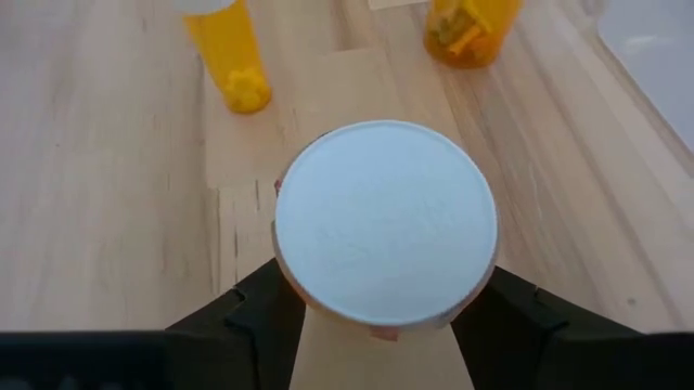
Operator: Report the horizontal and vertical correction that brings the gripper in line with the bottle at column 468, row 23.
(A) right 44mm / down 74mm (B) right 44mm / up 74mm (C) left 44mm / up 74mm (D) left 44mm / down 74mm
Robot: B
Operator: Determine whether the white cap at column 386, row 211 is within 90mm of the end-effector fingertips.
(A) Yes (B) No
Robot: A
Operator: How far ahead of your fingertips is the bottle at column 468, row 23, counting only the way the gripper faces?
(A) 163mm (B) 75mm
Robot: B
